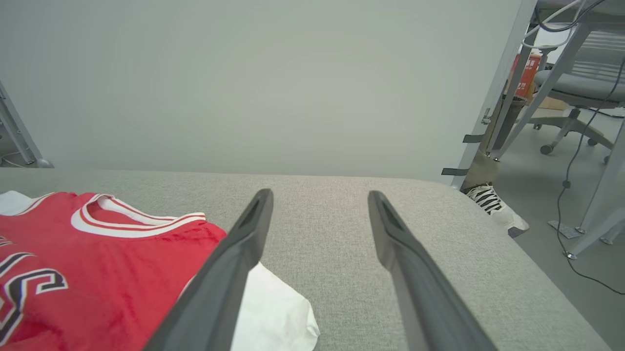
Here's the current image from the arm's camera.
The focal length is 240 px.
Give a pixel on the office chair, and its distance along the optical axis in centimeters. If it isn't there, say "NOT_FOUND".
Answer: (576, 83), 126.8cm
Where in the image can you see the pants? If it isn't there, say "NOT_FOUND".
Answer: NOT_FOUND
